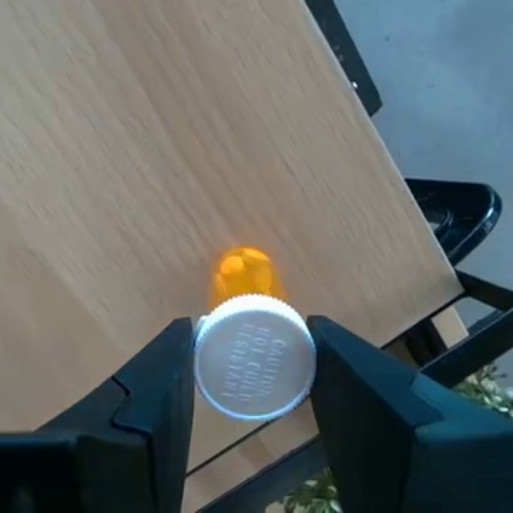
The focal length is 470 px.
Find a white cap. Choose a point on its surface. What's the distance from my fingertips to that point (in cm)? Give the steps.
Where the fingertips would meet: pixel (256, 337), depth ≈ 10.9 cm
White cap: pixel (254, 365), depth ≈ 9.7 cm
Ahead = object depth − fingertip depth = 9.7 − 10.9 = -1.2 cm
Right of the fingertips ≈ -0.2 cm
Down from the fingertips ≈ 0.4 cm
Straight-line distance = √(ahead² + right² + down²) = √((-1.2)² + (-0.2)² + 0.4²) = 1.3 cm
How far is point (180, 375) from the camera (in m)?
0.08
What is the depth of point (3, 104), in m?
0.14
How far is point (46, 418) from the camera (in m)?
0.16
